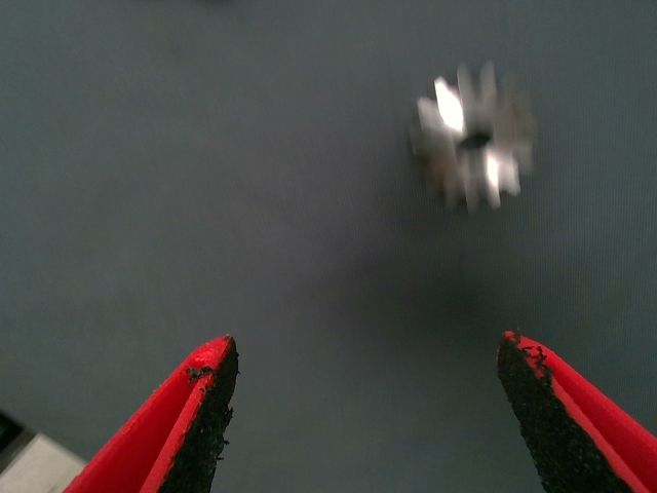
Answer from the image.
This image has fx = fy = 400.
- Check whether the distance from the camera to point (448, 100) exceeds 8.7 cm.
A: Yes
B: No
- A: Yes
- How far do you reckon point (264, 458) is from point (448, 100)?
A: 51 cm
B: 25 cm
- B: 25 cm
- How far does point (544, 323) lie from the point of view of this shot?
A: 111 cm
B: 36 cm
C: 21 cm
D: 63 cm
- C: 21 cm
